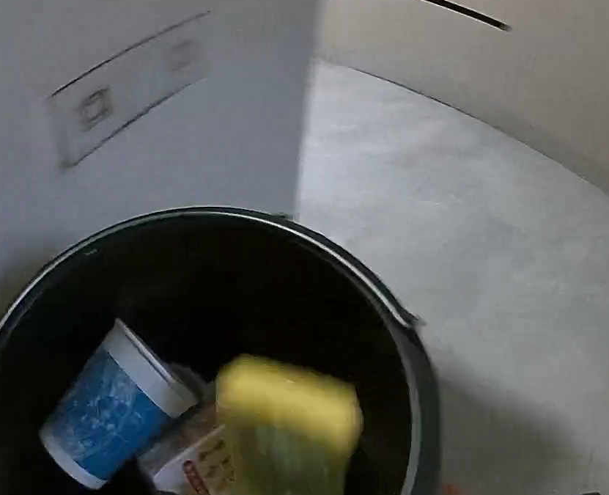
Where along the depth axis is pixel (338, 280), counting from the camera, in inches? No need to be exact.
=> 9 in.
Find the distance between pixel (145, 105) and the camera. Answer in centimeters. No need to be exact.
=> 40 cm.
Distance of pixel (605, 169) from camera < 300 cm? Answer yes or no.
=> Yes.
